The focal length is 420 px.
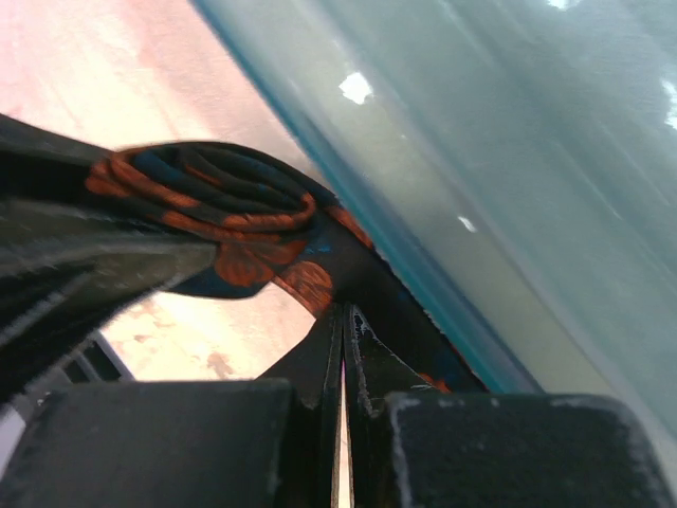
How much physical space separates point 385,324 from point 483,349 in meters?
0.033

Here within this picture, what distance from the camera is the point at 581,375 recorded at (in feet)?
0.412

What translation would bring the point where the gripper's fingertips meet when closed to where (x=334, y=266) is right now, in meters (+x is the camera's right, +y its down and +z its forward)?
(-0.003, -0.016, -0.008)

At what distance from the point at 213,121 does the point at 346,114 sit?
60 mm

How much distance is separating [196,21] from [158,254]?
104 millimetres

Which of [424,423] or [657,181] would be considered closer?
[424,423]

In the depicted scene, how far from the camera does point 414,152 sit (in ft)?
0.421

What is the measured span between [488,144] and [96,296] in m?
0.109

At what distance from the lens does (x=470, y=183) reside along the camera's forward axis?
0.406ft

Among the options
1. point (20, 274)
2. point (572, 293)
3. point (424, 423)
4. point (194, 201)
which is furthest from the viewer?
point (572, 293)

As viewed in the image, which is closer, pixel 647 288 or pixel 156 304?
pixel 647 288

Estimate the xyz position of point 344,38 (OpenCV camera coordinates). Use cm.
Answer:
(-0.1, -6.9, 12.8)

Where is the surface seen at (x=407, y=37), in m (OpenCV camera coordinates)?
(0.018, -0.065, 0.120)

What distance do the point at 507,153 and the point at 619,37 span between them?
0.036 m

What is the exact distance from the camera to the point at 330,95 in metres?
0.135

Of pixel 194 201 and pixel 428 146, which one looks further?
pixel 428 146

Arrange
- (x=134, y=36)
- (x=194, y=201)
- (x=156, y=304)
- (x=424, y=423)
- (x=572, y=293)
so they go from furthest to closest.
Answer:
(x=156, y=304), (x=134, y=36), (x=572, y=293), (x=194, y=201), (x=424, y=423)

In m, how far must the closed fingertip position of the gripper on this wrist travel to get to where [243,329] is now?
0.063

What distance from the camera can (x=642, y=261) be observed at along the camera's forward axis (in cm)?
11.0

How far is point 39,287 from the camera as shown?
0.079 meters

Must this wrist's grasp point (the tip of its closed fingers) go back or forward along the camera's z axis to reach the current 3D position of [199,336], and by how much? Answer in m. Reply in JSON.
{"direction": "forward", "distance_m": 0.057}

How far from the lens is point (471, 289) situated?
0.435ft

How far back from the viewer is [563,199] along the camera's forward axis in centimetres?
11.4

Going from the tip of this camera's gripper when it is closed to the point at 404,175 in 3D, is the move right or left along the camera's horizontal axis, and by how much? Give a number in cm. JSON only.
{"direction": "right", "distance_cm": 2.0}

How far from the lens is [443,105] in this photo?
121 millimetres

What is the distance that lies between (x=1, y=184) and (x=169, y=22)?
112mm

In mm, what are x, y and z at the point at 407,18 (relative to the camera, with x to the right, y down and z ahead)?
(18, -70, 119)
